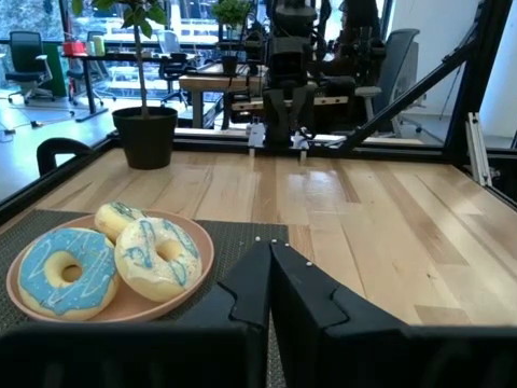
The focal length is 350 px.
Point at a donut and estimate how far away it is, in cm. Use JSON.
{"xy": [68, 273], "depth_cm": 30.1}
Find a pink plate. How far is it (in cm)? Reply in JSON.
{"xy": [133, 303], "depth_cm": 31.5}
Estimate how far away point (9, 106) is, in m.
4.611
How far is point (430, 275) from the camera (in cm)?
37.4
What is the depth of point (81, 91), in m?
4.456
